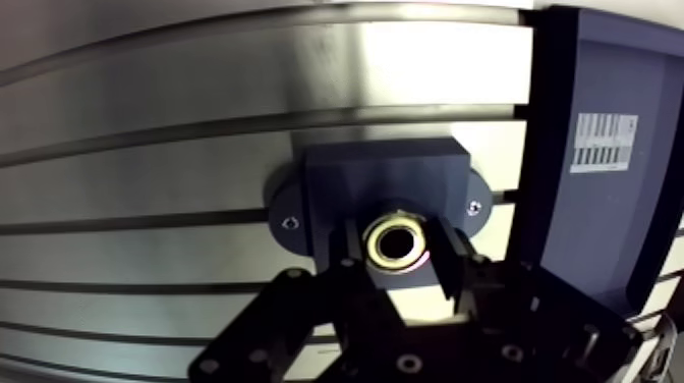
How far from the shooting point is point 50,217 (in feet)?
0.662

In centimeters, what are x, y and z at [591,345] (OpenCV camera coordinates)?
(8.0, 4.6, 9.2)

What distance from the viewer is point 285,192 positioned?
0.626 ft

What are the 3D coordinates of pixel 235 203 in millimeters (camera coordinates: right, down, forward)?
(-48, 4, 201)

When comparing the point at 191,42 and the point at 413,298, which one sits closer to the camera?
the point at 191,42

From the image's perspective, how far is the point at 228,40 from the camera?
0.163 metres

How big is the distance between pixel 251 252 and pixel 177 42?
0.392ft

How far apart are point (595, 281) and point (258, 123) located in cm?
25.7

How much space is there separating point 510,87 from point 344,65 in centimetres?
8.5

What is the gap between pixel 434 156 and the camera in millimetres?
168

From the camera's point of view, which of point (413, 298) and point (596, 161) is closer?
point (596, 161)

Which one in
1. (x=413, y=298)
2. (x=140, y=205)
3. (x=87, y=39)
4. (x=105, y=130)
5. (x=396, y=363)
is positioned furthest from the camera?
(x=413, y=298)

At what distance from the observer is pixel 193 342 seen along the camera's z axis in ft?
0.834

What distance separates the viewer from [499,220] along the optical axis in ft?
0.697

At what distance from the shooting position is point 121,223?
210mm

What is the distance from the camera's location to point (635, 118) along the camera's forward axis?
17.7 cm

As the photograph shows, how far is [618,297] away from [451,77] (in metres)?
0.229

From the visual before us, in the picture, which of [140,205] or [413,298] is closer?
[140,205]

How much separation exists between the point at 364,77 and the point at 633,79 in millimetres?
160

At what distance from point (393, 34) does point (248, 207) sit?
0.371 feet

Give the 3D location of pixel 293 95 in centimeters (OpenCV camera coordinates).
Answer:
(-1.6, -4.6, 17.7)

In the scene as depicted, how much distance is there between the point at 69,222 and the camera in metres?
0.211

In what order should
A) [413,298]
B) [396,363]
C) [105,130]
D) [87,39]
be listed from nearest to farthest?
[396,363], [87,39], [105,130], [413,298]
